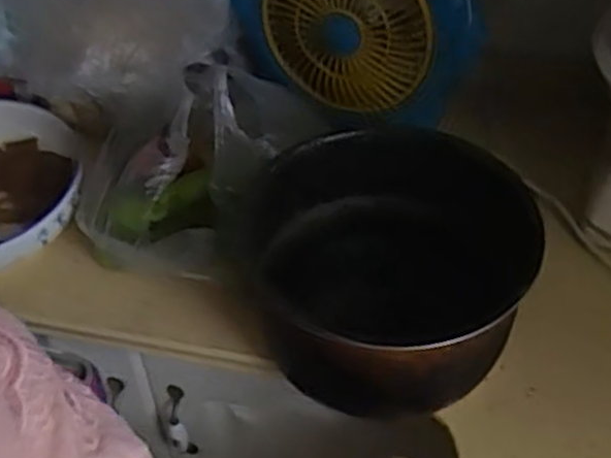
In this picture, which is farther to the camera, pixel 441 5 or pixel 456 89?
pixel 456 89

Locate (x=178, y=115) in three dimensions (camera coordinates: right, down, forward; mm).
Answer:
(-114, -103, 722)

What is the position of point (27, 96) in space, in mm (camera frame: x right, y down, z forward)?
(-277, -132, 802)

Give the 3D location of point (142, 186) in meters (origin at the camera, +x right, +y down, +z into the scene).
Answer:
(-0.138, -0.036, 0.682)

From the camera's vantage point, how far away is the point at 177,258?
681 mm

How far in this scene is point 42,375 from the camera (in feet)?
0.983

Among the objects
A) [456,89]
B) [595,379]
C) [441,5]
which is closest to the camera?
[595,379]

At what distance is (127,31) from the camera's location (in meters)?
0.763

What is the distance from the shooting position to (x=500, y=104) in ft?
2.864

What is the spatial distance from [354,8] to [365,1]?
15 mm

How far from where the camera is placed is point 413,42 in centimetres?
75.4

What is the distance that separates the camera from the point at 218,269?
667mm

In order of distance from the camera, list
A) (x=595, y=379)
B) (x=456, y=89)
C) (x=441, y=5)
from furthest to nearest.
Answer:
(x=456, y=89), (x=441, y=5), (x=595, y=379)

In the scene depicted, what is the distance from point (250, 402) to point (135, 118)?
1.032 ft

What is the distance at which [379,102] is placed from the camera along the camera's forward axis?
819 millimetres

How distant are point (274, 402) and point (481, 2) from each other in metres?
0.452

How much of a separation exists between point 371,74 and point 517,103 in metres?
0.190

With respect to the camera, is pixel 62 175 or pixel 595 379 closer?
pixel 595 379

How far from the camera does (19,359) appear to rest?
29.8 centimetres

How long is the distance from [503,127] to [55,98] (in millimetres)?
477

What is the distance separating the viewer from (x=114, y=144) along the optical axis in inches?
31.23

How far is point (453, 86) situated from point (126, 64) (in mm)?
337
